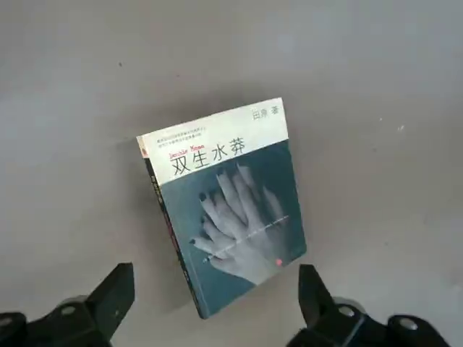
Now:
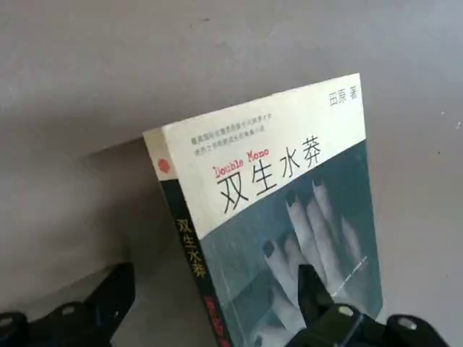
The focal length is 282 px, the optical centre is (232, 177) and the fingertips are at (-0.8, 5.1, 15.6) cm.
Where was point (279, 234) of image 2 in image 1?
[210, 190]
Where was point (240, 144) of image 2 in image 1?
[186, 142]
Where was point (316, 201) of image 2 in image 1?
[240, 175]
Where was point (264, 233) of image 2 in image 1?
[200, 188]
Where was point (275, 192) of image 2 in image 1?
[208, 167]
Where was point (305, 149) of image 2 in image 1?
[232, 145]
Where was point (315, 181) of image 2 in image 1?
[239, 163]
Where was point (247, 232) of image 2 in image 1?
[188, 186]
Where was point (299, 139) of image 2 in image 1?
[227, 139]
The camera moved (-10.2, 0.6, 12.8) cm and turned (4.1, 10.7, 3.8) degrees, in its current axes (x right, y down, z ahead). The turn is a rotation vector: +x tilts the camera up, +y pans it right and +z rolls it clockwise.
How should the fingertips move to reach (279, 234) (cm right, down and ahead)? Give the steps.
In image 1: (210, 190)
Lens distortion: small
Corrected for the turn = (210, 190) rotated by (-4.1, -10.7, -3.8) degrees = (157, 214)
Disparity in x = 157 - 279 = -122 px
Pixels from centre = 157 - 232 = -75 px
Depth = (focal length × move right - pixels from centre × move ahead) / disparity = (282 × (-10.2) - (-75) × 12.8) / (-122) = (-2876.4 - (-960)) / (-122) = -1916.4 / (-122) = 15.7 cm
Right of the camera = (x - centre x) × depth / focal length = (279 - 232) × 15.7 / 282 = 2.6 cm
Down from the camera = (y - centre y) × depth / focal length = (234 - 177) × 15.7 / 282 = 3.2 cm
From the fingertips = (right, down, depth) - fingertips = (2.6, 3.2, 15.7) - (-0.8, 5.1, 15.6) = (3.4, -1.9, 0.1) cm
Would the fingertips close on that exact spot? no
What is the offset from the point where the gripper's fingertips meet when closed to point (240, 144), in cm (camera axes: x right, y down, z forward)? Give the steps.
In image 1: (186, 142)
Lens distortion: small
Corrected for the turn = (186, 142) rotated by (-4.1, -10.7, -3.8) degrees = (128, 166)
Disparity in x = 128 - 240 = -112 px
Pixels from centre = 128 - 232 = -104 px
Depth = (focal length × move right - pixels from centre × move ahead) / disparity = (282 × (-10.2) - (-104) × 12.8) / (-112) = (-2876.4 - (-1331.2)) / (-112) = -1545.2 / (-112) = 13.8 cm
Right of the camera = (x - centre x) × depth / focal length = (240 - 232) × 13.8 / 282 = 0.4 cm
Down from the camera = (y - centre y) × depth / focal length = (144 - 177) × 13.8 / 282 = -1.6 cm
From the fingertips = (right, down, depth) - fingertips = (0.4, -1.6, 13.8) - (-0.8, 5.1, 15.6) = (1.2, -6.7, -1.8) cm
Would the fingertips close on that exact spot? no
